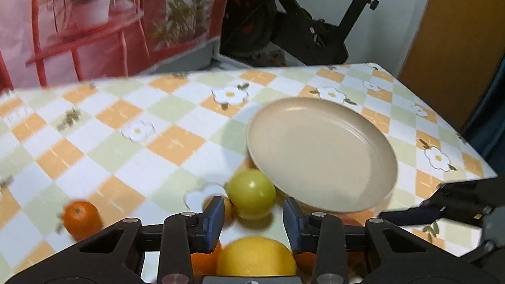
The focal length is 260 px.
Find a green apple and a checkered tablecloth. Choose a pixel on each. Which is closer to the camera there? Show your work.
Green apple: at (251, 193), depth ≈ 22.8 cm
Checkered tablecloth: at (152, 146), depth ≈ 30.5 cm
Comparison: 22.8 < 30.5
Closer: green apple
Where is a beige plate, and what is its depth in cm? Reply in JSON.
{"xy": [323, 153], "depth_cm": 32.7}
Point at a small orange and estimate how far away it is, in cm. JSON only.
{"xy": [80, 218], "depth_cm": 19.2}
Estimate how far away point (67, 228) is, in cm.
18.6
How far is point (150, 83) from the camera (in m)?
0.404
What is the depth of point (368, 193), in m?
0.281
